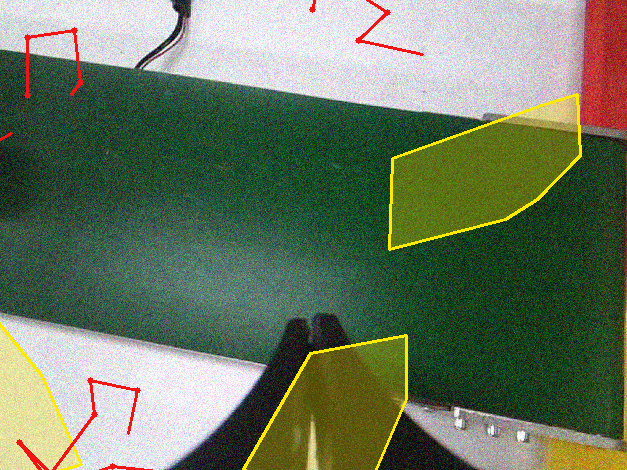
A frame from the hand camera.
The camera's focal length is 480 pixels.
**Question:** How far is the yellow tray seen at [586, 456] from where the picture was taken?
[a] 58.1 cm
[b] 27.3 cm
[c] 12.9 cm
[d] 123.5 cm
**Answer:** b

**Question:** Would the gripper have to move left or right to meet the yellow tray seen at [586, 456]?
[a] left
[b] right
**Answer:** b

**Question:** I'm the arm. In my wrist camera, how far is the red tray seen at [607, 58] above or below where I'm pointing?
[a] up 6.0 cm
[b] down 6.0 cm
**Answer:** a

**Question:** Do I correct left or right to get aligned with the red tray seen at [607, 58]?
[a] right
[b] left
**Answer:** a

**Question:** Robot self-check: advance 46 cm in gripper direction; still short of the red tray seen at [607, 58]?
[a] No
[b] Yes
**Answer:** a

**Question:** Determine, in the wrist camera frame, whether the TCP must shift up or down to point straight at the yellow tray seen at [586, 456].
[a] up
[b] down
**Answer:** b

